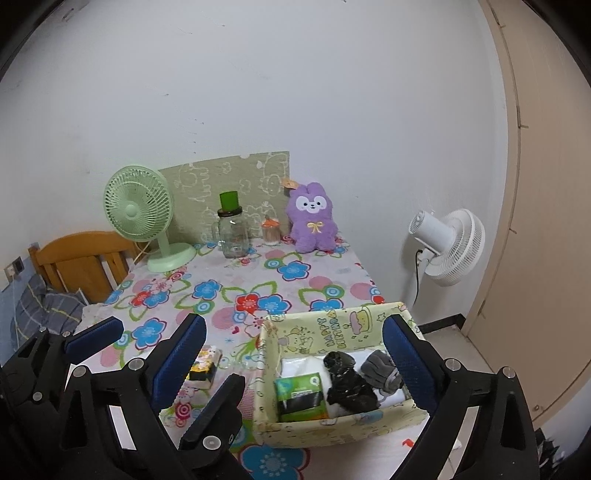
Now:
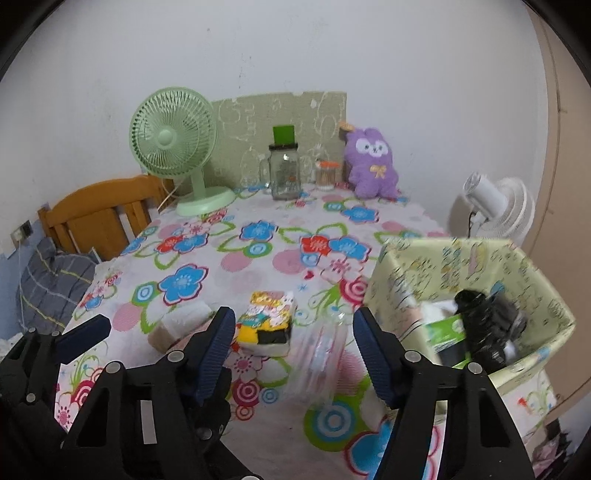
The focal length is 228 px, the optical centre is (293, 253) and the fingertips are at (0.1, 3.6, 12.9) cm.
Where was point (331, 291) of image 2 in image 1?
[249, 343]
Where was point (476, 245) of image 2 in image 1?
[355, 312]
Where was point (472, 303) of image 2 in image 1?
[330, 364]
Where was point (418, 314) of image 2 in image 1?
[261, 373]
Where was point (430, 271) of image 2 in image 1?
[310, 335]
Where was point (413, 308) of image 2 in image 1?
[259, 368]
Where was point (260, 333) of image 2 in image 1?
[191, 373]
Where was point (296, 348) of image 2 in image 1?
[216, 384]
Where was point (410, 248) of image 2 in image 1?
[285, 320]
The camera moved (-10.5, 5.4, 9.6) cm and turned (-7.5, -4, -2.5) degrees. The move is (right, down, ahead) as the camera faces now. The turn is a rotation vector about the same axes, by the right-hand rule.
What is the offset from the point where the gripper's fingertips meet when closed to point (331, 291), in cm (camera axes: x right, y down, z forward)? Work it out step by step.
Same point in image 1: (249, 343)
Lens distortion: too large to triangulate
Depth ≈ 29.1 cm
Right of the camera = (x - centre x) * depth / focal length = (331 - 293) * 29.1 / 228 = 4.8 cm
Down from the camera = (y - centre y) * depth / focal length = (291 - 253) * 29.1 / 228 = 4.8 cm
Offset = (right, down, depth) - fingertips = (4.8, 4.8, 29.1) - (0.1, 3.6, 12.9) = (4.7, 1.2, 16.2) cm
Is that point where the fingertips would close? no
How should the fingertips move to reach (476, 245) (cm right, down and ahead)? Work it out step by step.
Same point in image 1: (355, 312)
Lens distortion: too large to triangulate
Depth ≈ 19.3 cm
Right of the camera ≈ 20.3 cm
Down from the camera ≈ -0.9 cm
Offset = (right, down, depth) - fingertips = (20.3, -0.9, 19.3) - (0.1, 3.6, 12.9) = (20.2, -4.5, 6.4) cm
Is that point where the fingertips would close? no
